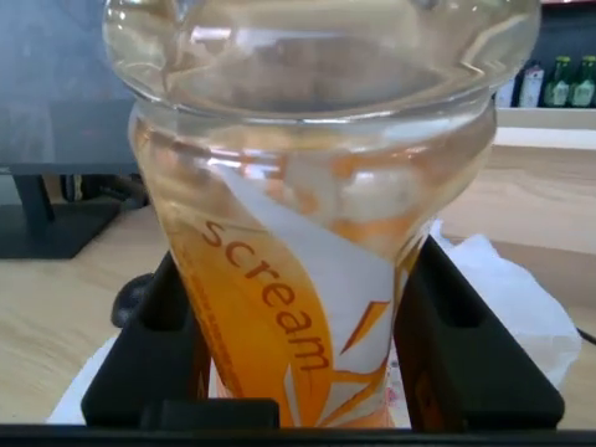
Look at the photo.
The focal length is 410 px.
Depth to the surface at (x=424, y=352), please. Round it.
roughly 3 inches

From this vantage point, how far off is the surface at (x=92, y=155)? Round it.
roughly 22 inches

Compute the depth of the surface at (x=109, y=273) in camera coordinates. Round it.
roughly 21 inches

